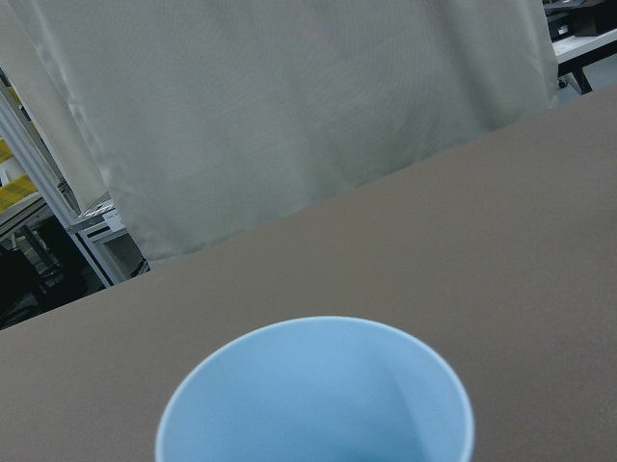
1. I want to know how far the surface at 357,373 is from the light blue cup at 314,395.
Approximately 0.018 meters.
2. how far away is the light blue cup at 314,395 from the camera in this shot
Approximately 0.169 meters.
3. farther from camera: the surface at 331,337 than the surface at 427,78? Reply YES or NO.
NO.
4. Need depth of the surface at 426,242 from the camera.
Approximately 0.326 meters.
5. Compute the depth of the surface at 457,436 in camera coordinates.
Approximately 0.130 meters.
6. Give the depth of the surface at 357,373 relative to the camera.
Approximately 0.166 meters.
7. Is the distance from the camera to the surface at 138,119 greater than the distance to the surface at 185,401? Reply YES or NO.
YES.
